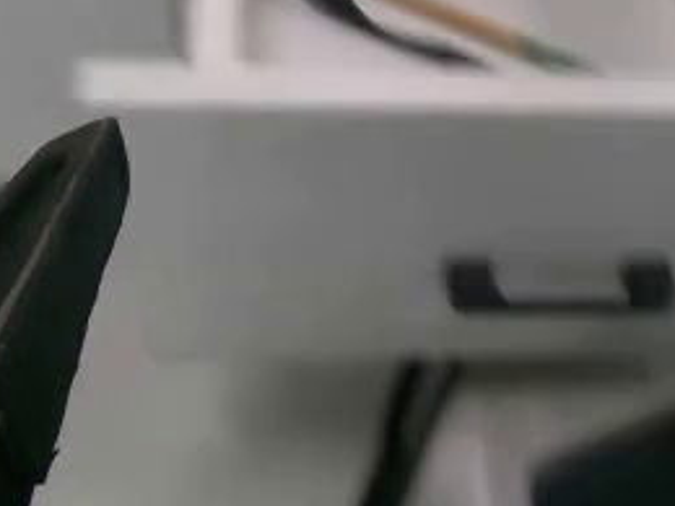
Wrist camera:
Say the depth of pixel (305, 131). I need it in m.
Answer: Estimated at 0.268m.
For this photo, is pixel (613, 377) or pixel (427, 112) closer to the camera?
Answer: pixel (427, 112)
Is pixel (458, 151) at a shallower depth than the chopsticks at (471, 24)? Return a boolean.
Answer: True
